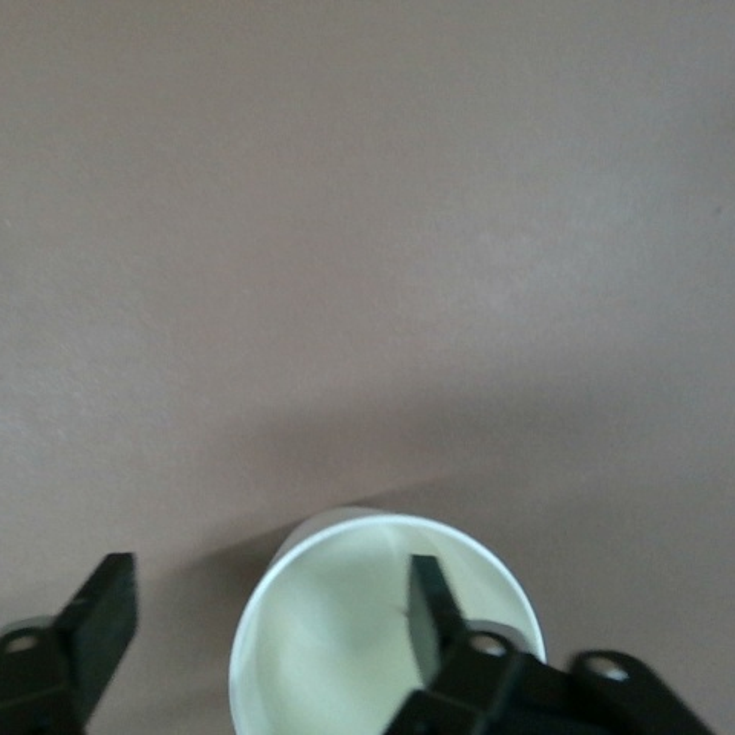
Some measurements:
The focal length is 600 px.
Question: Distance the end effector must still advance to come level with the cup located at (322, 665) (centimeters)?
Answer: It's 3.5 centimeters.

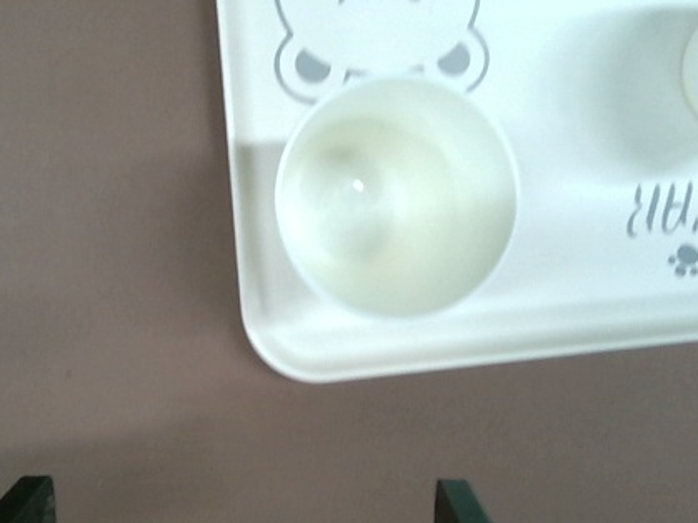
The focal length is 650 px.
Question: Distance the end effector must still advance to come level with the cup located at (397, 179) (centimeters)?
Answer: It's 12.6 centimeters.

